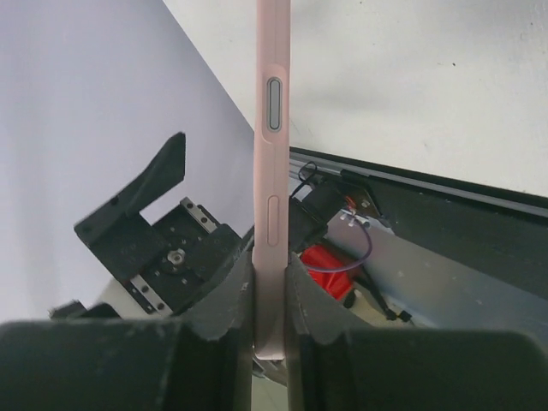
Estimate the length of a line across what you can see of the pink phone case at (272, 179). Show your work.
Actual size: about 1.2 cm
Opposite edges: (254, 179), (288, 179)
Size in the image = 288 - 254 = 34 px
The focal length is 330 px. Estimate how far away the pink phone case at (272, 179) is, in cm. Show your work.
Distance from the camera = focal length * actual size / size in the image = 330 * 1.2 / 34 = 11.6 cm
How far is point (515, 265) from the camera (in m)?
0.379
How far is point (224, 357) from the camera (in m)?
0.050
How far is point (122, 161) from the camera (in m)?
0.716
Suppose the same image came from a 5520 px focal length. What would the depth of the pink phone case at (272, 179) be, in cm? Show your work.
Distance from the camera = focal length * actual size / size in the image = 5520 * 1.2 / 34 = 194.8 cm
